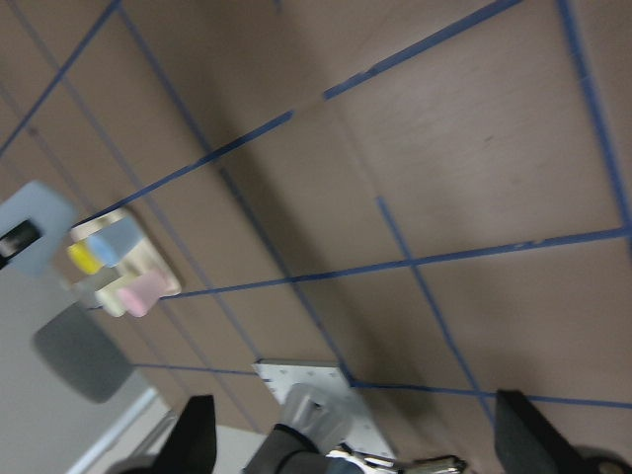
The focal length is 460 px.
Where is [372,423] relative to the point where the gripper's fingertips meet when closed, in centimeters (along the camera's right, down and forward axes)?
(9.2, 29.7, 71.5)

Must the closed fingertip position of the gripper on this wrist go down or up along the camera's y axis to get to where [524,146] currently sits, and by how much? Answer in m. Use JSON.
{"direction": "up", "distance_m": 0.144}

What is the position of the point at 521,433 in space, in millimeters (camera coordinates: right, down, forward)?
(56, 53, 125)

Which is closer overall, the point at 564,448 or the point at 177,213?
the point at 564,448

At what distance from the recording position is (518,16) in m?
0.379

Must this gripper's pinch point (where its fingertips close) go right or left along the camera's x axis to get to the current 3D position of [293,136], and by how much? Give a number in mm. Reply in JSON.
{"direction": "left", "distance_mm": 43}

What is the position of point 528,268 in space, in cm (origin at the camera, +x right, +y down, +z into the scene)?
(23.7, 3.5, 51.7)

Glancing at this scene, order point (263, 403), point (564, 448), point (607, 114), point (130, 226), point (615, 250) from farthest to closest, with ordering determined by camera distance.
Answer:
1. point (263, 403)
2. point (130, 226)
3. point (615, 250)
4. point (607, 114)
5. point (564, 448)

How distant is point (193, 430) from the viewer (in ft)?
0.403

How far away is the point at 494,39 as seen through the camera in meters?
0.400

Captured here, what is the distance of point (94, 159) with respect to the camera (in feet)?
2.882

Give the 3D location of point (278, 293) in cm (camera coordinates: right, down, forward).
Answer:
(-6.9, 10.1, 81.4)

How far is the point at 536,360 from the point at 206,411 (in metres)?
0.563

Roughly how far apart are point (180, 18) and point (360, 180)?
301 mm

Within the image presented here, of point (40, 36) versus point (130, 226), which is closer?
point (40, 36)

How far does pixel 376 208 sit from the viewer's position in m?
0.582

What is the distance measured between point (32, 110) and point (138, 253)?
347 millimetres

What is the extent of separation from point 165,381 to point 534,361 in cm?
117.1

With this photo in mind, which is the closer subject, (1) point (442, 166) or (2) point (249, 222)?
(1) point (442, 166)

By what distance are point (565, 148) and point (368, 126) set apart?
0.200 m

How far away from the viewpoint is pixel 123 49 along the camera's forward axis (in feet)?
2.150

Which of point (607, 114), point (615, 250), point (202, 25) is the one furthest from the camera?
point (202, 25)

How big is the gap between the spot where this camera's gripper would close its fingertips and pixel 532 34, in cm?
35.9

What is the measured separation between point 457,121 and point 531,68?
83mm

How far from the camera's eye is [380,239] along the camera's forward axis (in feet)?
2.002

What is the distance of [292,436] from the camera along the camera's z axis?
802mm

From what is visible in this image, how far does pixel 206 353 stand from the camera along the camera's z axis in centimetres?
113.8
